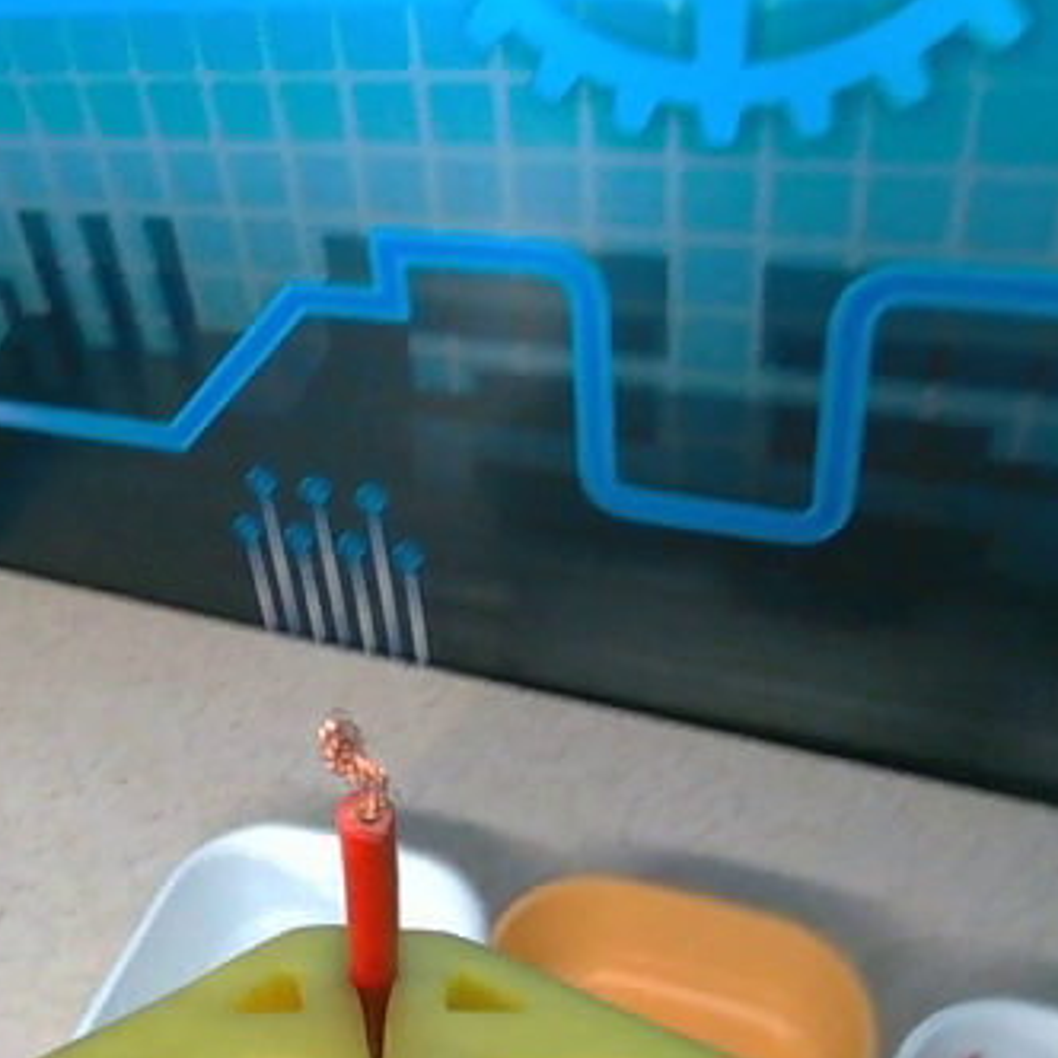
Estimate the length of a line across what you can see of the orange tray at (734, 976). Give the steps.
True size ≈ 15.2 cm
Edge pixels: (537, 890), (878, 1041)
Size in the image = √((878 - 537)² + (1041 - 890)²) = 373 px
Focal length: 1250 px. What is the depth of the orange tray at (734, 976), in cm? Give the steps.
Depth = focal length × true size / size in the image = 1250 × 15.2 / 373 = 50.9 cm
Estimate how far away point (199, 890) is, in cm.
61.9
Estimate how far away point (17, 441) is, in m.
0.832
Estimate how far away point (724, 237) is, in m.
0.534
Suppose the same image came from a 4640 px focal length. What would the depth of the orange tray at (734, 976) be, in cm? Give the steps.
Depth = focal length × true size / size in the image = 4640 × 15.2 / 373 = 189.1 cm
